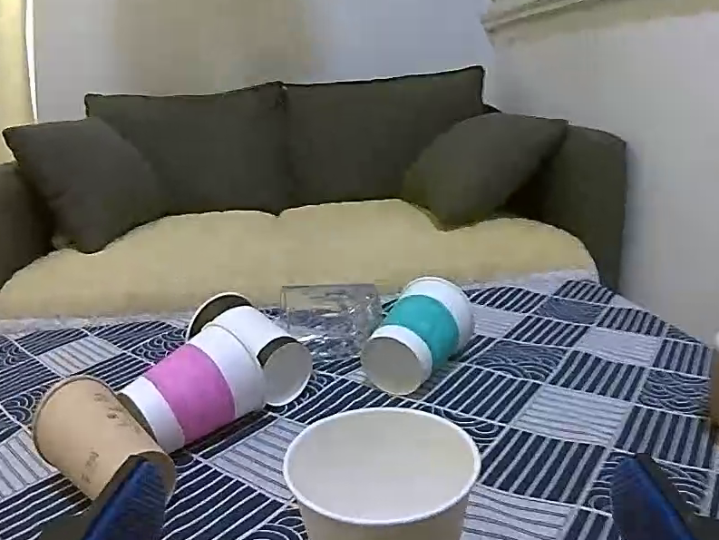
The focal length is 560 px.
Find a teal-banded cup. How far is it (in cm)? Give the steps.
Location: (426, 326)
Edges: (384, 389), (456, 286)
Size in pixels = sqrt((456 - 384)^2 + (389 - 286)^2) = 126 px
True size ≈ 10.8 cm
Depth = focal length * true size / size in pixels = 560 * 10.8 / 126 = 48.0 cm
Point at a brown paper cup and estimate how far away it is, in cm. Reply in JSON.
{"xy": [83, 433], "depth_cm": 28.6}
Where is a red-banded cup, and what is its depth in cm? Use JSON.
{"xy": [381, 482], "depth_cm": 20.8}
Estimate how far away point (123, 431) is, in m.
0.292
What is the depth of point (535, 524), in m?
0.289
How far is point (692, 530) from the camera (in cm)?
8.1
